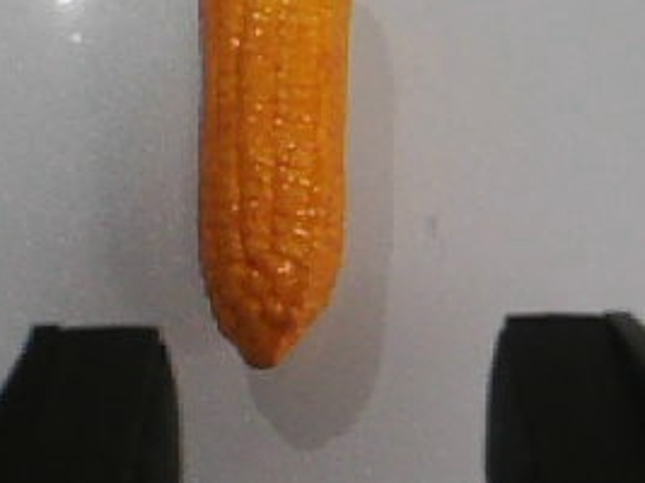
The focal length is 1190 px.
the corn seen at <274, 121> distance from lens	30.8cm.
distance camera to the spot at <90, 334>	11.1cm.
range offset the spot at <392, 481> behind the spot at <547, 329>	20.6cm.
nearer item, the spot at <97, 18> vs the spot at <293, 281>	The spot at <293, 281>.
